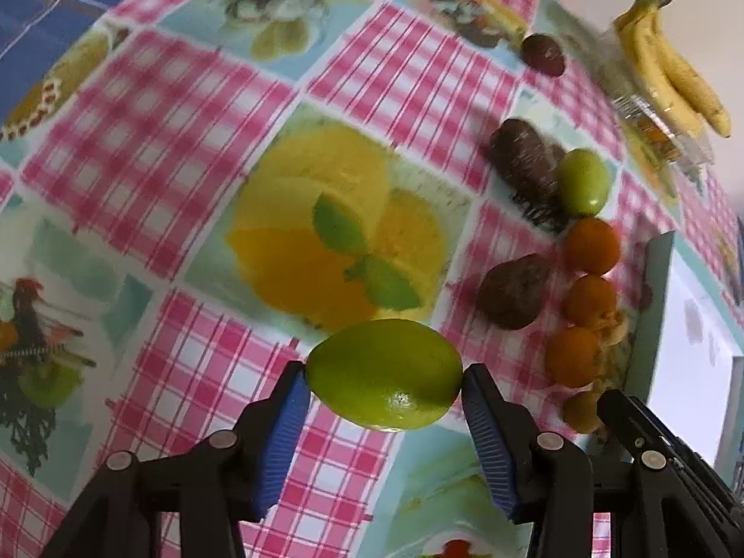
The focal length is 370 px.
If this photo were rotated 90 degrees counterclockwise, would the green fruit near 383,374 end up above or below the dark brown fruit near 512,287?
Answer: below
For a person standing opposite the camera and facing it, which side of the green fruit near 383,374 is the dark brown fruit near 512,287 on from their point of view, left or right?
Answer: left
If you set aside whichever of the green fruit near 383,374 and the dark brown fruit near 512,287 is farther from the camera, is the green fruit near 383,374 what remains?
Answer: yes
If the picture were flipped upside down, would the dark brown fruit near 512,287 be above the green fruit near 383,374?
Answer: no
